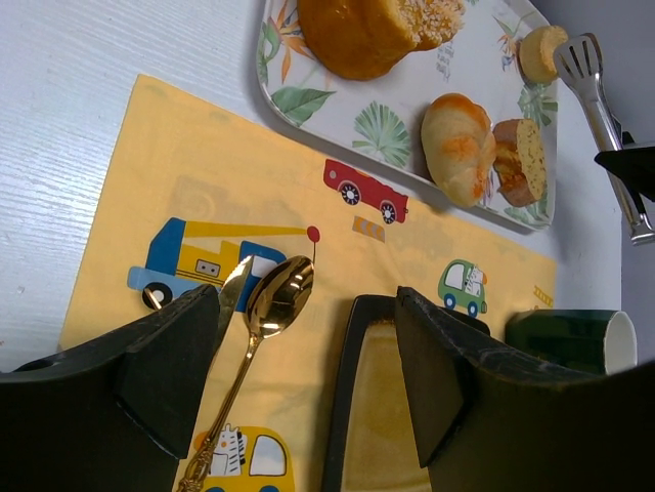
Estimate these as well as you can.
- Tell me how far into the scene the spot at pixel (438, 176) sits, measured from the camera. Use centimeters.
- 38.0 cm
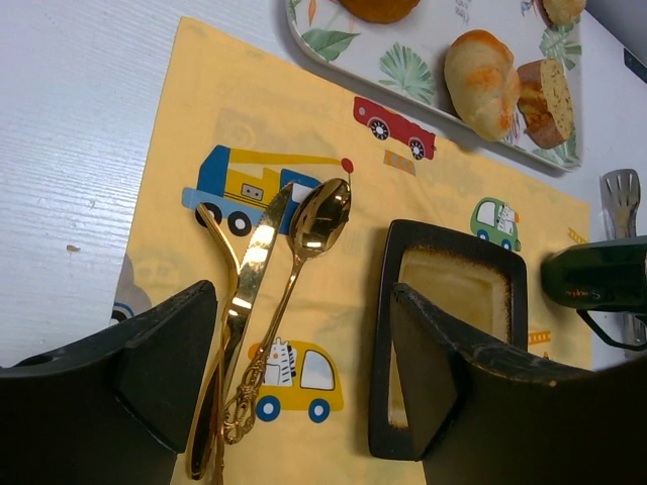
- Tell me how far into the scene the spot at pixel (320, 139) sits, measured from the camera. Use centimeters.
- 33.2 cm
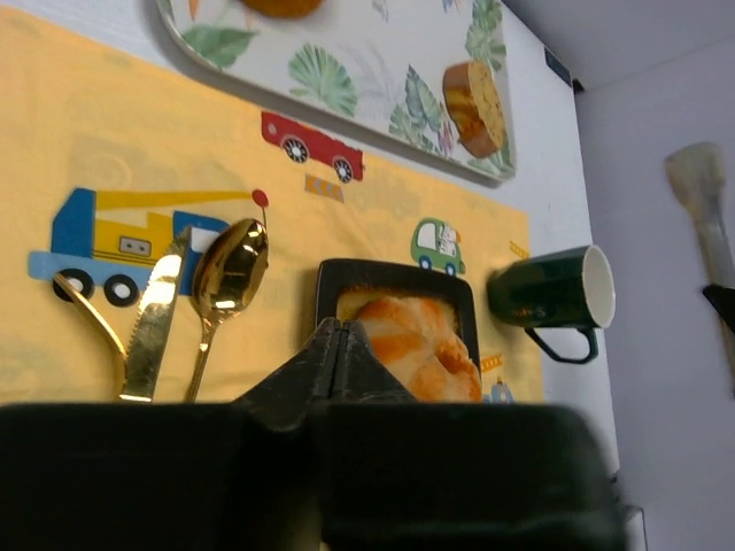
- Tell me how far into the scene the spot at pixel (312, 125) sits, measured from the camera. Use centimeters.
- 35.9 cm
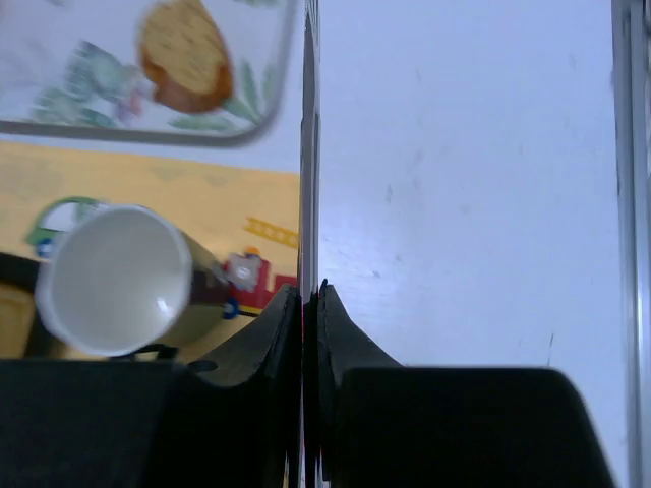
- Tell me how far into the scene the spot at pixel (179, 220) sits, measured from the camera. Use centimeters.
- 34.0 cm
